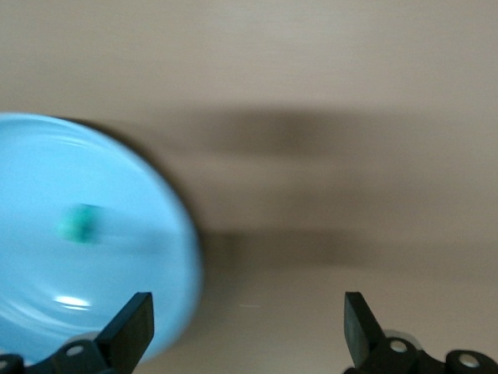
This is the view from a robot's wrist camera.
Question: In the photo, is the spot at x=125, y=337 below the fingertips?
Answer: Yep.

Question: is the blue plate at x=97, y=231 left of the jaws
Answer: Yep.

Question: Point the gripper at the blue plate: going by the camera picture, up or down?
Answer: Up.

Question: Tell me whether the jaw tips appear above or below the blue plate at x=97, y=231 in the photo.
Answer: Below.

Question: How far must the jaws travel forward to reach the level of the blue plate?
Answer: About 7.2 cm.

